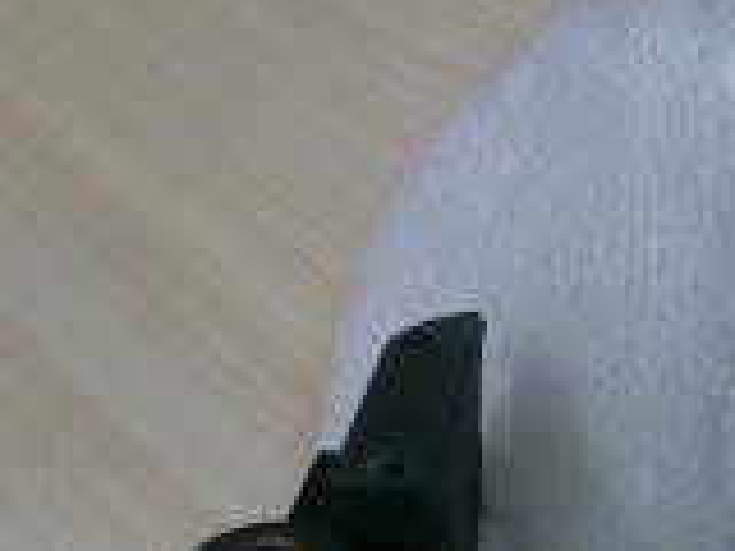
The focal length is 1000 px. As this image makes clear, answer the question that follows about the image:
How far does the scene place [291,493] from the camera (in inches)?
6.54

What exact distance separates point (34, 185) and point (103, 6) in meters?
0.050

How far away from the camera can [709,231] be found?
101 millimetres

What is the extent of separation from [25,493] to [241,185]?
68mm

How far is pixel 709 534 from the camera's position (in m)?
0.085

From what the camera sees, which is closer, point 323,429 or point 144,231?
point 323,429

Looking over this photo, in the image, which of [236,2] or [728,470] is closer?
[728,470]

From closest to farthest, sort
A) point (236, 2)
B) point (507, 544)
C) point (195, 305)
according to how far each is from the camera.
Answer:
point (507, 544)
point (195, 305)
point (236, 2)

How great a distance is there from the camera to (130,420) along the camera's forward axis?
18.3 centimetres

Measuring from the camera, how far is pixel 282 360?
0.180m

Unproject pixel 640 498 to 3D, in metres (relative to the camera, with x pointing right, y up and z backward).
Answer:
(0.026, -0.021, -0.092)

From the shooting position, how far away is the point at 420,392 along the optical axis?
0.288ft

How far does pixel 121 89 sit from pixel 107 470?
0.088 m

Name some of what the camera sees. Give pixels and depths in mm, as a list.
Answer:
- insole [640, 300]: 105 mm

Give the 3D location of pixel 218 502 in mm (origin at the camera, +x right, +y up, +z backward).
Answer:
(-24, -38, -169)

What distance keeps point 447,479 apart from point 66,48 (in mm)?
189

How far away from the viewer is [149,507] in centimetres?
17.3

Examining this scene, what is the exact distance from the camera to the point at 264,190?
0.660 feet
